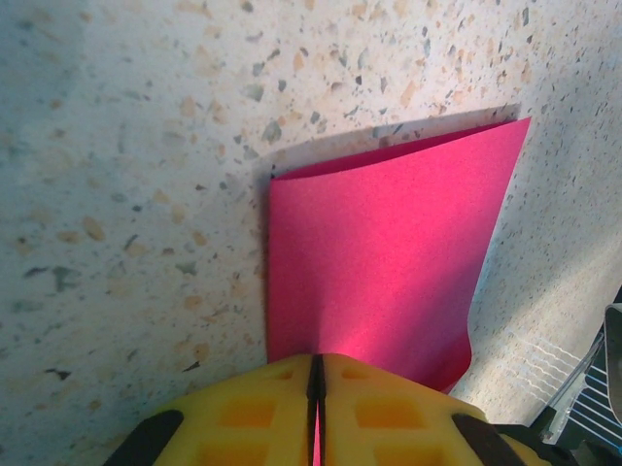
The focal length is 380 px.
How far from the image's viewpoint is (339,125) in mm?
71

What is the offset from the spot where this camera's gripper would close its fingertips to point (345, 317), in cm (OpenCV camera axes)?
(0.7, -1.3, 0.1)

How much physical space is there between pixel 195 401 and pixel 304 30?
2.57 inches

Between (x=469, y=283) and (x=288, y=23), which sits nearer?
(x=288, y=23)

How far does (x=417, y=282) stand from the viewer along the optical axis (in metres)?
0.112

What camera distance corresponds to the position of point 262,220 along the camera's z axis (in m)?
0.067

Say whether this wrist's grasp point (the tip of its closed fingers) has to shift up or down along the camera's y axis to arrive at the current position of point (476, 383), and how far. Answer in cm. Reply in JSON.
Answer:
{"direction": "down", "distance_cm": 4.7}

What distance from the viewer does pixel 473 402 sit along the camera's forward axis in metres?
0.213

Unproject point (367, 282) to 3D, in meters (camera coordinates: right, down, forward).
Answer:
(0.014, 0.013, 0.094)

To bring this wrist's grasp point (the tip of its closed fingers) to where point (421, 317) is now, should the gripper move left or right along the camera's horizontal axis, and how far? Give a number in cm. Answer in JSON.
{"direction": "right", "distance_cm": 3.5}

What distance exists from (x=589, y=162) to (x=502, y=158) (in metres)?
0.108

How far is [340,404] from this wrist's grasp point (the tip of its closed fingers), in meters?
0.028

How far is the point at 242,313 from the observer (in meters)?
0.072

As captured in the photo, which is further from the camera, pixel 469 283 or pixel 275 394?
pixel 469 283

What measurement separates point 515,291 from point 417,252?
11.1cm

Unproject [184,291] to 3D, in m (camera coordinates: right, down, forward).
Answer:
(-0.021, 0.010, 0.062)

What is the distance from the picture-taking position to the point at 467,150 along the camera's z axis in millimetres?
100

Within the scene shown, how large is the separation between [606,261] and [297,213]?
384 millimetres

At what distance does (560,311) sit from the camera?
0.281m

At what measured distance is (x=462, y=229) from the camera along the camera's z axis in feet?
0.385

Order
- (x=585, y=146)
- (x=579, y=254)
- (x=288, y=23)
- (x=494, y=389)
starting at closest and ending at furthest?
(x=288, y=23)
(x=585, y=146)
(x=494, y=389)
(x=579, y=254)

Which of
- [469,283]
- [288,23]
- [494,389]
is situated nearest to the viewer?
[288,23]

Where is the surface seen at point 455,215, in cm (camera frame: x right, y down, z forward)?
(4.2, -0.5, 11.0)

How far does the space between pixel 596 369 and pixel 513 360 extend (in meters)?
0.451

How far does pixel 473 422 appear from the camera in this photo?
0.198 ft

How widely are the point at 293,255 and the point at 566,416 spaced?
671mm
